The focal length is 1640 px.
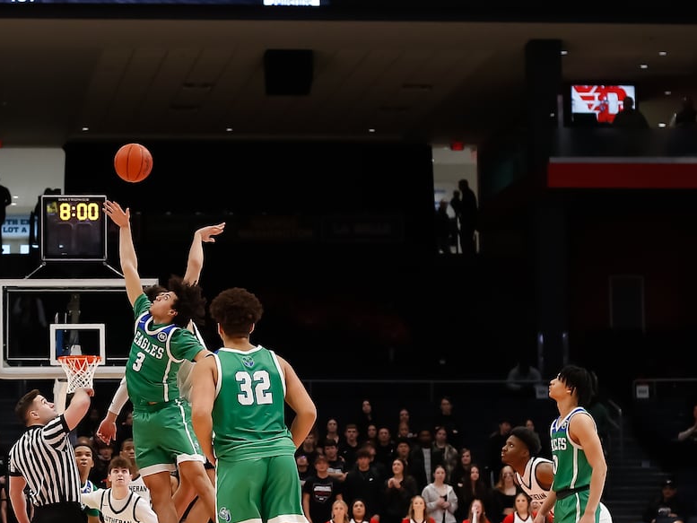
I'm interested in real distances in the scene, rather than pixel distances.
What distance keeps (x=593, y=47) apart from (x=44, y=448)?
71.1ft

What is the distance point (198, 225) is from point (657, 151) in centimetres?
885

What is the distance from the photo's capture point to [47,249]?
61.5 feet

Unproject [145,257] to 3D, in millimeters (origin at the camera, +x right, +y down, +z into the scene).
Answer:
(-4081, -79, 32870)

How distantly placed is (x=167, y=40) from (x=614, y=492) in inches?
429

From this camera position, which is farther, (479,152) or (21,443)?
(479,152)

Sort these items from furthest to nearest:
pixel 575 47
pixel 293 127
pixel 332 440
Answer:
pixel 293 127, pixel 575 47, pixel 332 440

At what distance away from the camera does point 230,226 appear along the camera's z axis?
1377 inches

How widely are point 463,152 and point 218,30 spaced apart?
40.2 ft

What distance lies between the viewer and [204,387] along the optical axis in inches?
353

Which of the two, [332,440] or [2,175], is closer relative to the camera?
[332,440]

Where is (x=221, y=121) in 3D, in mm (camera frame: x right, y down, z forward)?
(-2846, -3130, 36661)

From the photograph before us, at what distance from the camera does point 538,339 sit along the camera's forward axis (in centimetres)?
2921

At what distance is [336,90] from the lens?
33771 millimetres

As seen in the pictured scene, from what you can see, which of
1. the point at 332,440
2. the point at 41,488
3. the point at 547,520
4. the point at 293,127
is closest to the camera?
the point at 41,488

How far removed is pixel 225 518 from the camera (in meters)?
9.05

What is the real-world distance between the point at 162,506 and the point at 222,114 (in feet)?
79.5

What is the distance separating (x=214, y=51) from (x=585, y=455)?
20.2m

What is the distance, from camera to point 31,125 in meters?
37.0

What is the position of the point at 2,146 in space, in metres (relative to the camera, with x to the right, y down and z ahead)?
(-8.37, -2.80, 39.21)

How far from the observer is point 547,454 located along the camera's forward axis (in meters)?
26.1

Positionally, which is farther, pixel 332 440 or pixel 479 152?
pixel 479 152

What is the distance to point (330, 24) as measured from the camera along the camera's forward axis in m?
28.1
